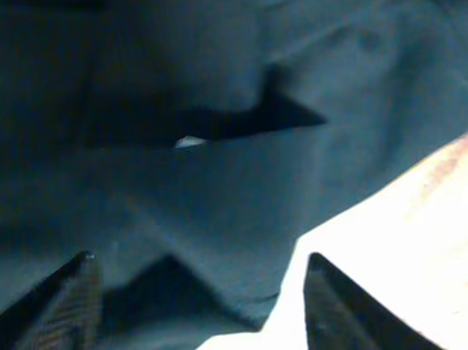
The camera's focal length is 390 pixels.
the cloth located at <170, 98> offset from gripper (L/R):
left 1.2 cm
the cloth located at <170, 98> vertical misalignment, end effector frame:
up 0.5 cm
the cloth located at <170, 98> approach depth from fingertips:
10.5 cm
